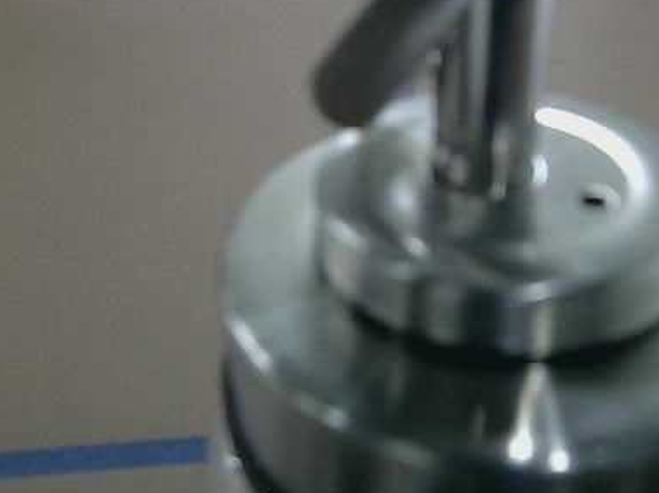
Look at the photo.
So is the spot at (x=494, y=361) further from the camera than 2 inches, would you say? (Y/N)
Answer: Y
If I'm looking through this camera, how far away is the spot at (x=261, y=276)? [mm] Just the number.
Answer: 148
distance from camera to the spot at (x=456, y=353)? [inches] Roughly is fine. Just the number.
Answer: 5
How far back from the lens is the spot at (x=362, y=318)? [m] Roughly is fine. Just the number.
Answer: 0.14
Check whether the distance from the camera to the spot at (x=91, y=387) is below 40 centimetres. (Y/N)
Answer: Y
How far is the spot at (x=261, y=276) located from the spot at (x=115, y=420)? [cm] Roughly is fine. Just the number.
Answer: 15
